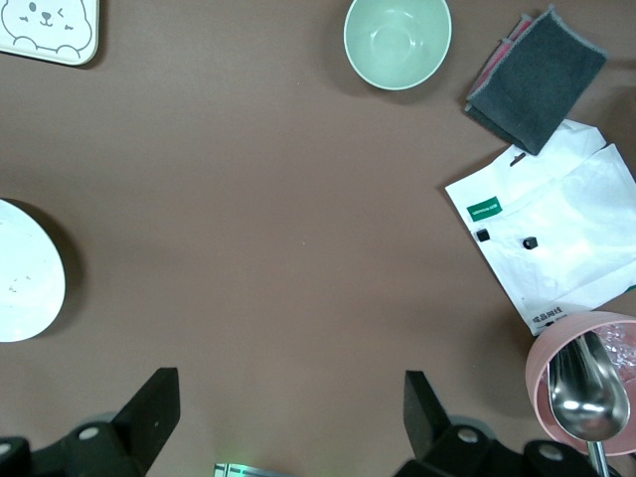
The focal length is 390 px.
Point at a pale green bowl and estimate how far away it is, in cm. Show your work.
Position in the image: (396, 39)
Edges: (345, 45), (448, 45)
Span in pixels = 448 - 345 = 103 px
True span ≈ 11.9 cm
Distance from the camera = focal length · true span / span in pixels = 390 · 11.9 / 103 = 45.1 cm
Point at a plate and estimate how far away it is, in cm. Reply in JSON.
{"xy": [32, 270], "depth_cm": 57.1}
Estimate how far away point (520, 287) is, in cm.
54.7
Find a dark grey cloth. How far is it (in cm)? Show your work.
Position in the image: (538, 81)
Edges: (504, 57), (571, 107)
Span in pixels = √((571 - 504)² + (107 - 57)²) = 84 px
True span ≈ 10.7 cm
Distance from the camera = focal length · true span / span in pixels = 390 · 10.7 / 84 = 49.7 cm
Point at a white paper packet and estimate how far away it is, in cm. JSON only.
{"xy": [568, 196], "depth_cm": 51.2}
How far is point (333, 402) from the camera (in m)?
0.612
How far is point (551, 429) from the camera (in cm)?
52.5
